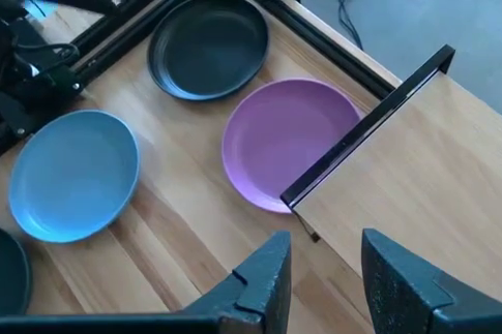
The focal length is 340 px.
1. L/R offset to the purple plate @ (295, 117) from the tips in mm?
14 millimetres to the left
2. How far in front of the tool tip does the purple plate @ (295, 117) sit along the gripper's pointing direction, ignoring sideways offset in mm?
about 402 millimetres
